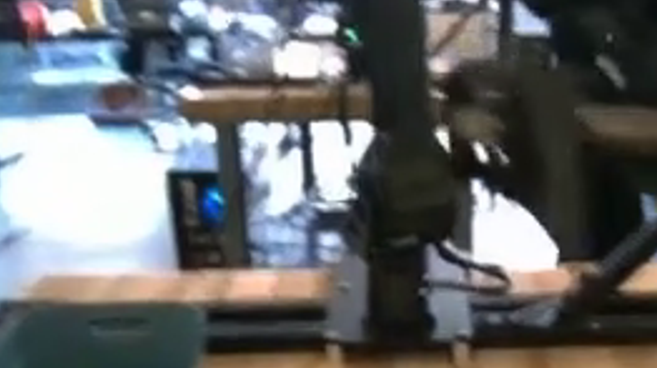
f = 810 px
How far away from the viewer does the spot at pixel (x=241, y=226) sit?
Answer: It's 2.12 metres away.
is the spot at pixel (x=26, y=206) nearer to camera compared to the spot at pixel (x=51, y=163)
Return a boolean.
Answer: True
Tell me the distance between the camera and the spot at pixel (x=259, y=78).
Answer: Roughly 2.09 metres.
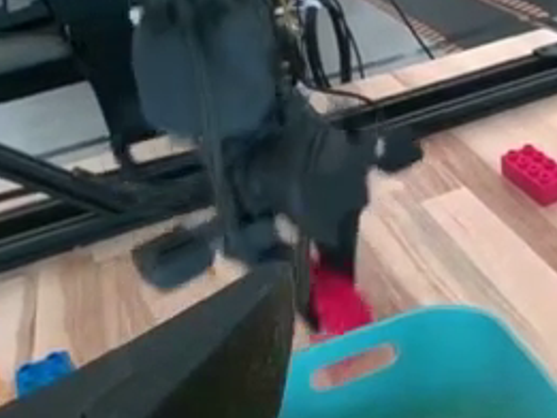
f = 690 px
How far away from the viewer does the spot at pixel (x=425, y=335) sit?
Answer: It's 0.35 metres away.
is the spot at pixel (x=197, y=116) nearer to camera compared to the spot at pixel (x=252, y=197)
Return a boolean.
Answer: True
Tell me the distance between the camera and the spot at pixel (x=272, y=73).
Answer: Roughly 0.32 metres.
